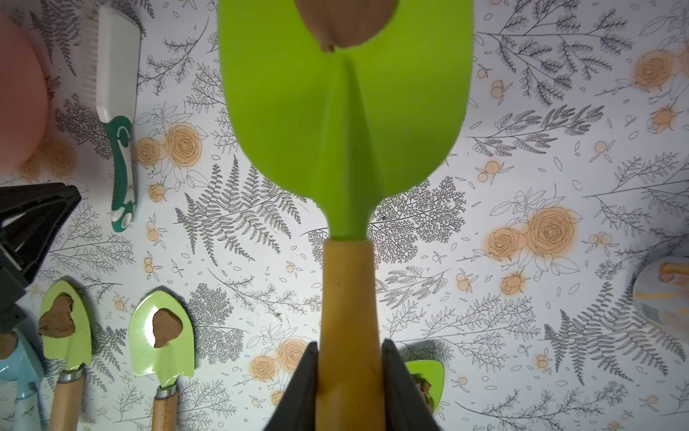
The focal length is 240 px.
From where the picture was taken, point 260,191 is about 24.4cm away.
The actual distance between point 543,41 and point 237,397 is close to 44.9cm.
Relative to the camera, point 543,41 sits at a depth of 20.1cm.
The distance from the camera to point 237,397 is 28.0cm.
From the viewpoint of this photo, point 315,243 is 24.5cm away.
